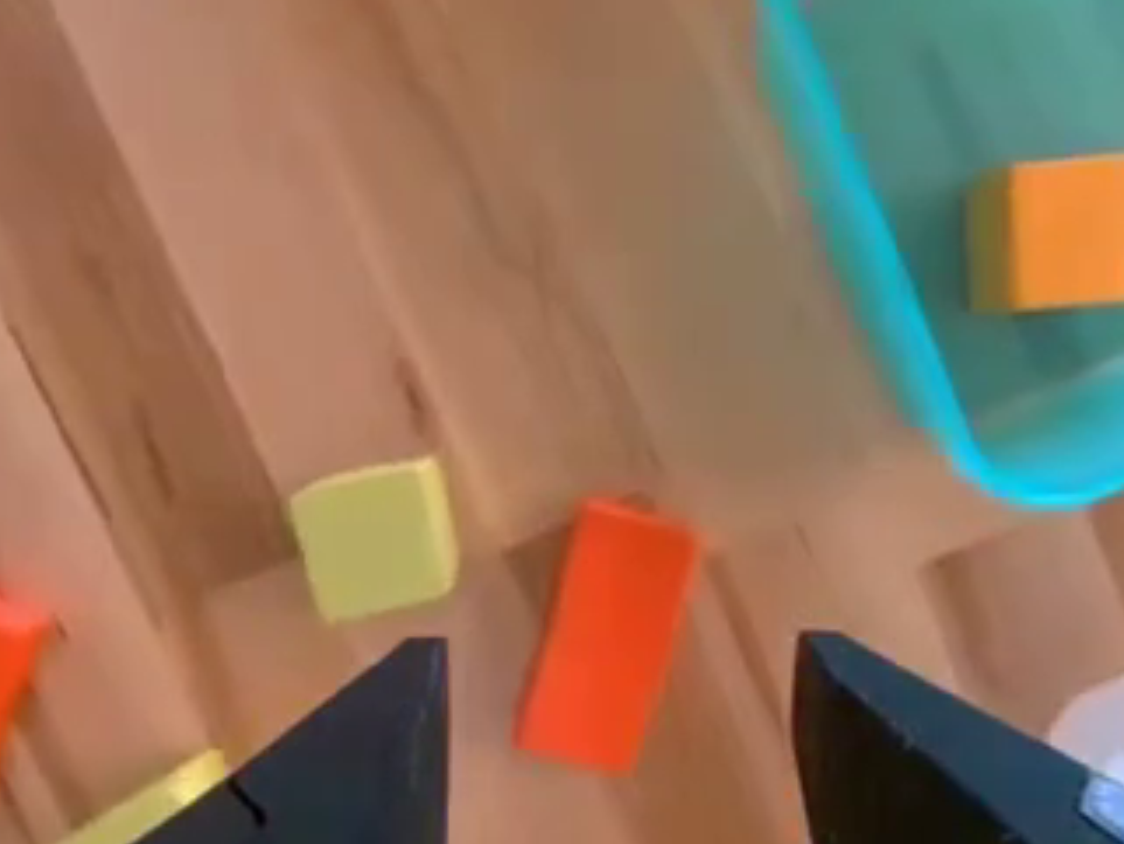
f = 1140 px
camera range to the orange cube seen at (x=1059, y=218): 0.236 m
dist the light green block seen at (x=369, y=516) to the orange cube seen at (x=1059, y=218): 0.159 m
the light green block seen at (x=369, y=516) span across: 0.032 m
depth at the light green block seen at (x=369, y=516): 0.250 m
